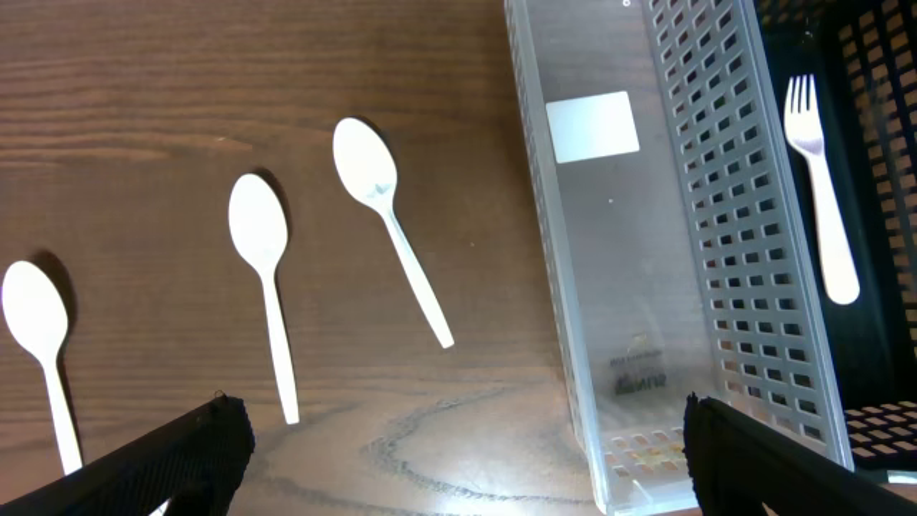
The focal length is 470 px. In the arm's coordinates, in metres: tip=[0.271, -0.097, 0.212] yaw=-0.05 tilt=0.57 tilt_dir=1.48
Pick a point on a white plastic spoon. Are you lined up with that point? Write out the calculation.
White plastic spoon: pixel (33, 306)
Going straight down, the gripper lands at: (449, 346)
Gap right in the image: about -0.278 m
Gap up in the image: about 0.023 m
Image right, in the arm's axes = (cos(yaw), sin(yaw)) = (cos(-0.05), sin(-0.05)) = (0.999, -0.050)
Image up, in the arm's axes = (-sin(yaw), cos(yaw)) = (0.050, 0.999)
Move = gap right * image right + gap up * image up = -0.278 * (0.999, -0.050) + 0.023 * (0.050, 0.999) = (-0.277, 0.037) m
Goal = tip + move = (0.271, -0.097) + (-0.277, 0.037) = (-0.006, -0.060) m
Distance to move = sqrt((-0.277)^2 + 0.037^2) = 0.279 m
Lined up (within 0.02 m)? 0.279 >= 0.02, so no
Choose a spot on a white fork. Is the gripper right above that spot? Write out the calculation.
White fork: pixel (800, 108)
Going straight down, the gripper lands at: (449, 346)
Gap right in the image: about 0.245 m
Gap up in the image: about 0.169 m
Image right, in the arm's axes = (cos(yaw), sin(yaw)) = (cos(-0.05), sin(-0.05)) = (0.999, -0.050)
Image up, in the arm's axes = (-sin(yaw), cos(yaw)) = (0.050, 0.999)
Move = gap right * image right + gap up * image up = 0.245 * (0.999, -0.050) + 0.169 * (0.050, 0.999) = (0.253, 0.157) m
Goal = tip + move = (0.271, -0.097) + (0.253, 0.157) = (0.524, 0.060) m
Distance to move = sqrt(0.253^2 + 0.157^2) = 0.298 m
Lined up (within 0.02 m)? 0.298 >= 0.02, so no
